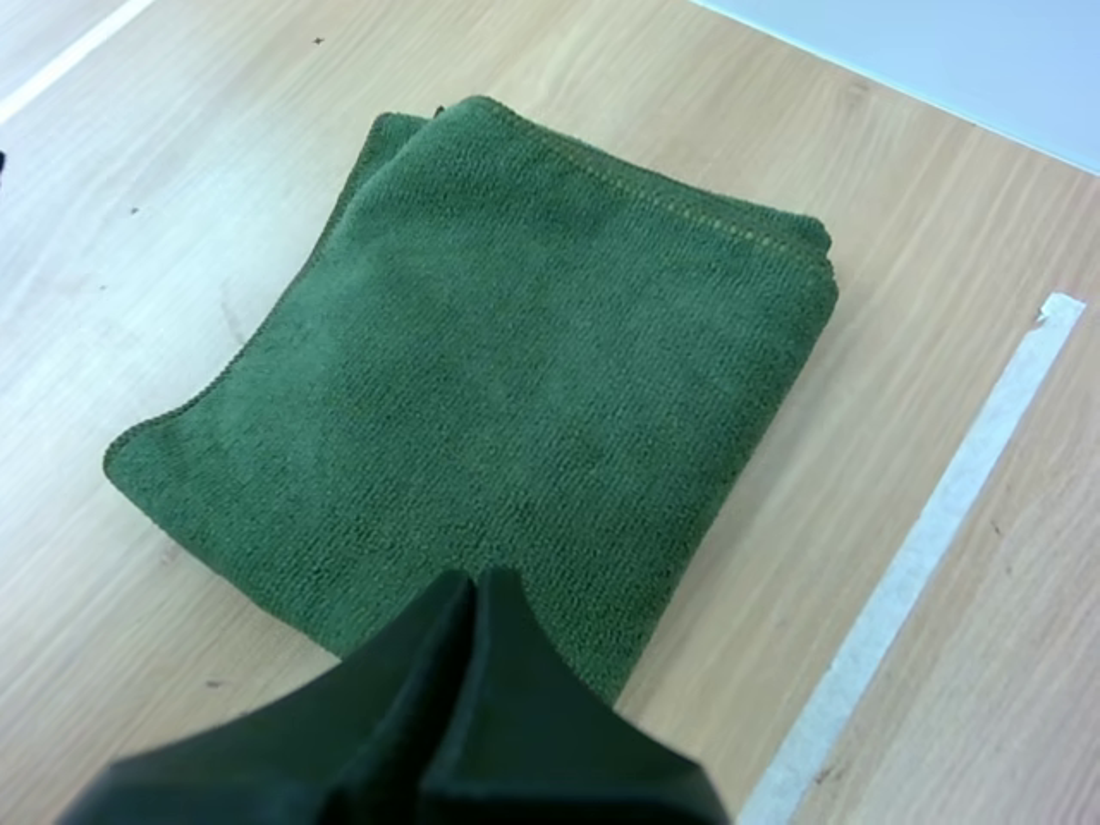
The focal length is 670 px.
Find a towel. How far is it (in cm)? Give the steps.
Pixel: (499, 363)
Edge pixels: (322, 645), (599, 152)
Size in pixels = √((599 − 322)² + (645 − 152)²) = 565 px
Real size ≈ 19.8 cm
Depth = focal length × real size / size in pixels = 670 × 19.8 / 565 = 23.5 cm
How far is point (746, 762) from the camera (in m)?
0.198
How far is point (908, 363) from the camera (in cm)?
23.8
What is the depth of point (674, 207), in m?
0.235
